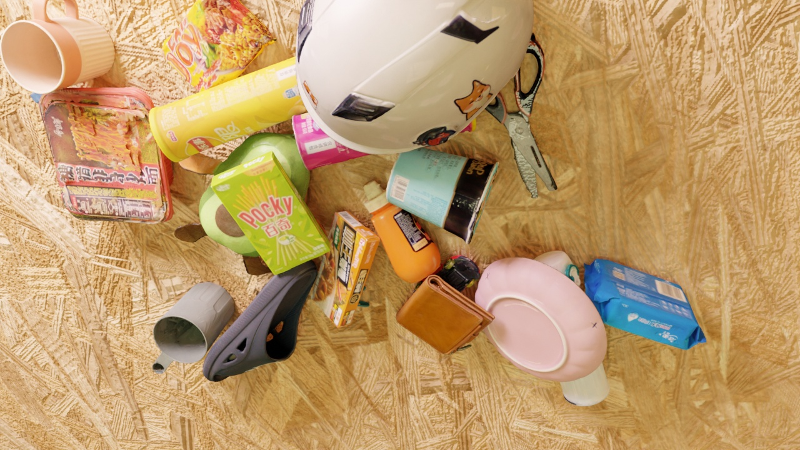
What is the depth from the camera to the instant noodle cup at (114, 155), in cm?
78.6
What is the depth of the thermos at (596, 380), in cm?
79.0
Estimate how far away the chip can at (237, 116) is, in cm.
70.9
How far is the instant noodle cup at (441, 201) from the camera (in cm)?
72.6
